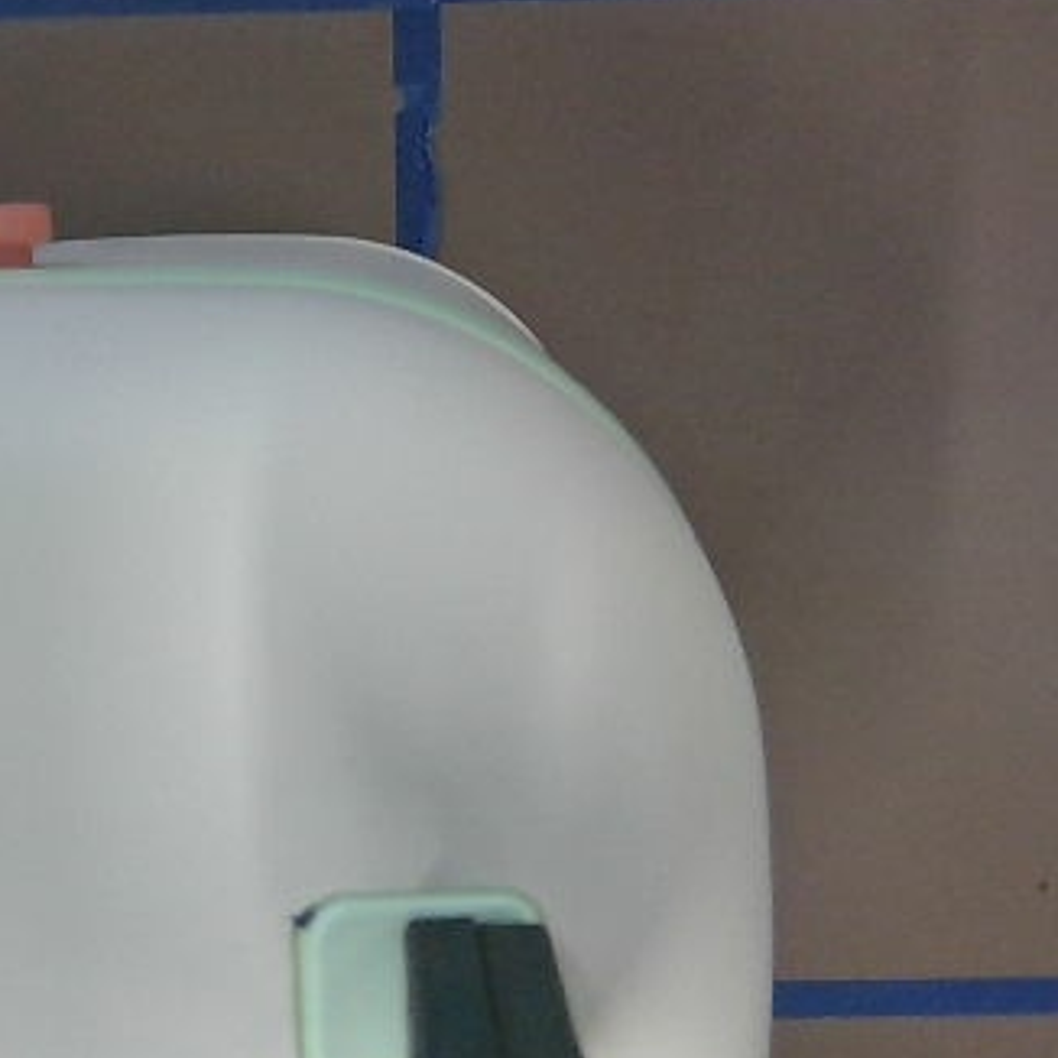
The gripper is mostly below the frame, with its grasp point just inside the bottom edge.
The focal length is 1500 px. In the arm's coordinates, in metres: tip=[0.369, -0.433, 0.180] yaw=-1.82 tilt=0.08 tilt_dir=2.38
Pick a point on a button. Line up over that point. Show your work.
Button: pixel (365, 968)
Spot straight below the gripper: (451, 591)
Error right in the image ≈ -0.012 m
Error up in the image ≈ 0.005 m, ignoring height (the point only appears below the landing spot because of the viewpoint)
Image right, in the arm's axes = (cos(yaw), sin(yaw)) = (cos(-1.82), sin(-1.82)) = (-0.247, -0.969)
Image up, in the arm's axes = (-sin(yaw), cos(yaw)) = (0.969, -0.247)
Move = error right × image right + error up × image up = -0.012 × (-0.247, -0.969) + 0.005 × (0.969, -0.247) = (0.008, 0.010) m
Goal = tip + move = (0.369, -0.433) + (0.008, 0.010) = (0.377, -0.423) m
Length of the move = √(0.008² + 0.010²) = 0.013 m
Lined up before the move (within 0.02 m)? 0.013 < 0.02, so yes
